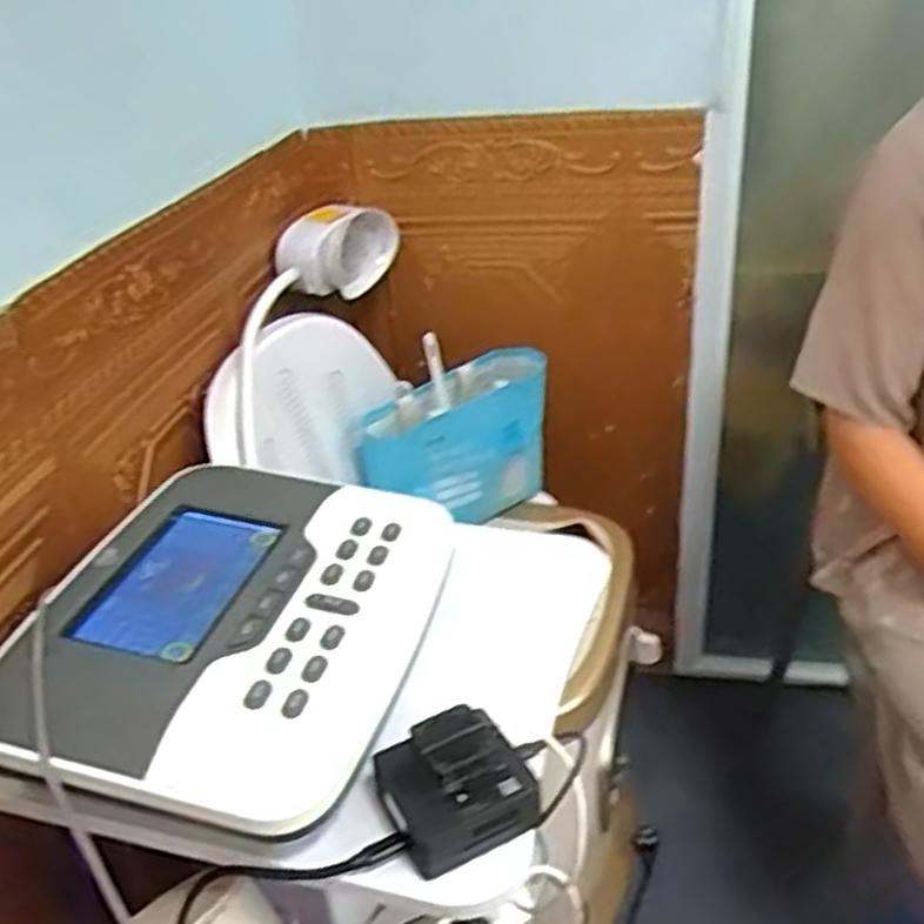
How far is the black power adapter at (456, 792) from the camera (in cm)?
53.4
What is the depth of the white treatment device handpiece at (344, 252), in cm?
126.0
